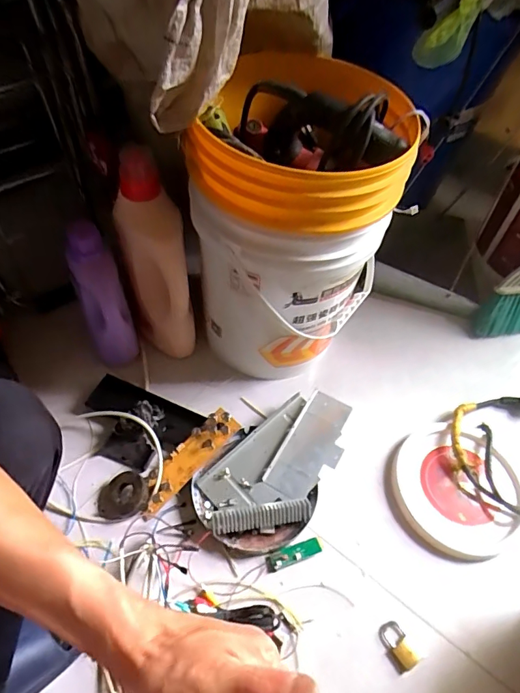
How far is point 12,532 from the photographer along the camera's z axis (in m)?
0.289

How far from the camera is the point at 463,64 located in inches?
28.03

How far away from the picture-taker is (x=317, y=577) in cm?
70.3

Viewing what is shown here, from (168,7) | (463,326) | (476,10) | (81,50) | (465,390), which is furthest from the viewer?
(463,326)

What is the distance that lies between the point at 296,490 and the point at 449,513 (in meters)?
0.250

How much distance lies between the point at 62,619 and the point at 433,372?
2.666 feet

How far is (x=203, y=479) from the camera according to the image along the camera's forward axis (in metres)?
0.764

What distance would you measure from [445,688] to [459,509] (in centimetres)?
24.8

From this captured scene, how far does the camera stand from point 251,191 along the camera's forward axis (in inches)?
21.38

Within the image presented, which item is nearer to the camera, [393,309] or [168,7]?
[168,7]

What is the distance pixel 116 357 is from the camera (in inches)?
33.34

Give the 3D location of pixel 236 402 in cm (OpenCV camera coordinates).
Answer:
(-4.4, 10.4, 86.8)

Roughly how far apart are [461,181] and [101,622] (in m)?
1.116

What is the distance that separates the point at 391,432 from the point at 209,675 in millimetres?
637

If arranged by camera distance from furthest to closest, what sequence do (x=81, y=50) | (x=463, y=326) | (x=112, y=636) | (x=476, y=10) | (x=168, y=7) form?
(x=463, y=326)
(x=81, y=50)
(x=476, y=10)
(x=168, y=7)
(x=112, y=636)

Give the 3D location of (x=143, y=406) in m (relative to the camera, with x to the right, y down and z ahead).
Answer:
(-0.199, 0.102, 0.802)

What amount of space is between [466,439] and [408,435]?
107 millimetres

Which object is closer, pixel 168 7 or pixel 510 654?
pixel 168 7

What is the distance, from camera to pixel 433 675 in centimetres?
63.8

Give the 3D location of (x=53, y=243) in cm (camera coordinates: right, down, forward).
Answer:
(-36.1, -18.0, 82.4)

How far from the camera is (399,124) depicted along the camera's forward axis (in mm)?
635

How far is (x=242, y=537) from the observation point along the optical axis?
0.724m

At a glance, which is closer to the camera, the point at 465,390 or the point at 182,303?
the point at 182,303
